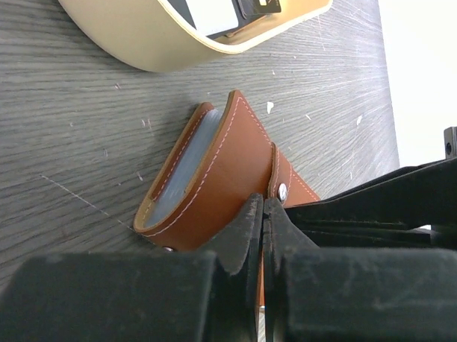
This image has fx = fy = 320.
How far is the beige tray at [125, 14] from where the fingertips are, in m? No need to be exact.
0.09 meters
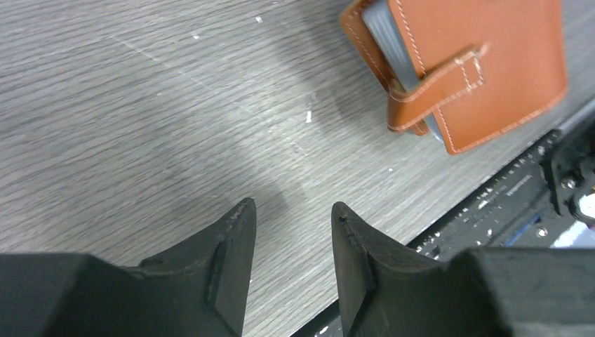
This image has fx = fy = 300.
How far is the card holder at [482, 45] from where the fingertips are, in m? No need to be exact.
0.11 meters
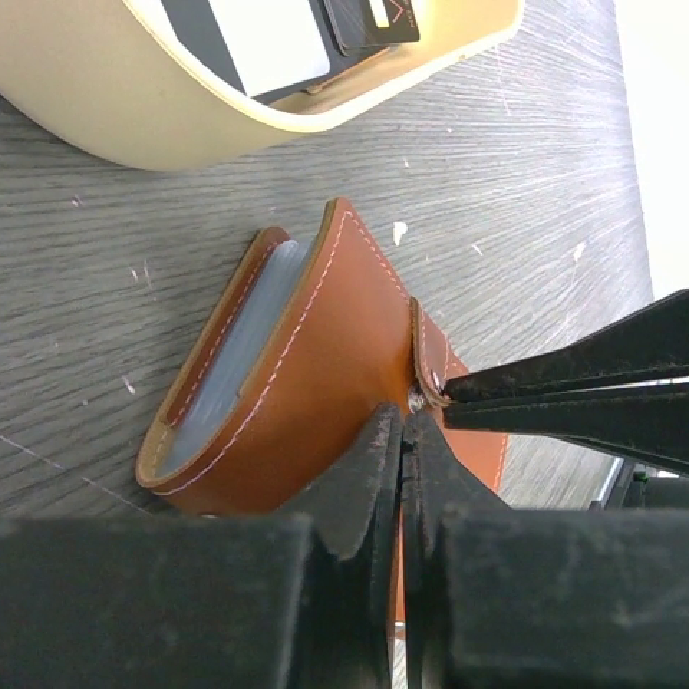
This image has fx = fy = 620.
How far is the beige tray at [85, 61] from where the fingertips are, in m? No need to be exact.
0.10 meters
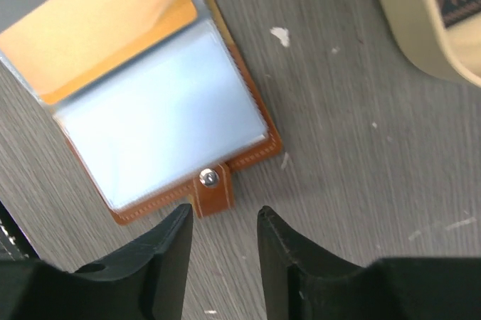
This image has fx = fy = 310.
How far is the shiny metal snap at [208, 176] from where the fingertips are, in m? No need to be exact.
0.02 meters
